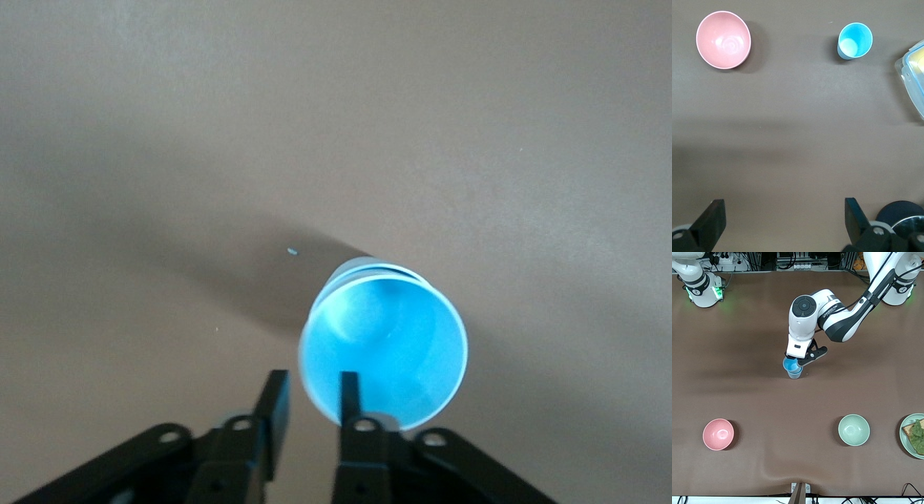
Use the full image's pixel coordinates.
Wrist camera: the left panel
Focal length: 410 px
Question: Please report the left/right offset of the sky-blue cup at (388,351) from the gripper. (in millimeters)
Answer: right by 43 mm

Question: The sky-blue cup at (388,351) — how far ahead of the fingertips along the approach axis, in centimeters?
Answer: around 11.1 cm

